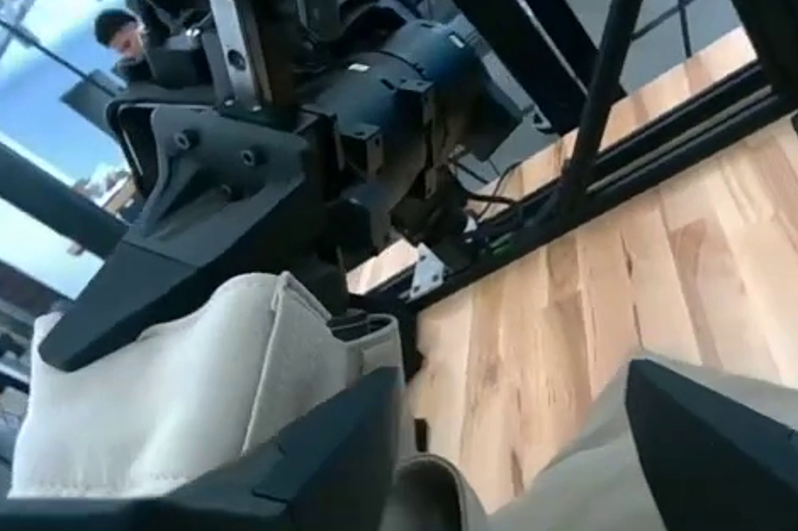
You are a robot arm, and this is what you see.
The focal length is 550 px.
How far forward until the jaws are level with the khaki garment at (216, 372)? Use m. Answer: 0.009 m.
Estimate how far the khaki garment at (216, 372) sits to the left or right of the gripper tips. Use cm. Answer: Left 6.6 cm.
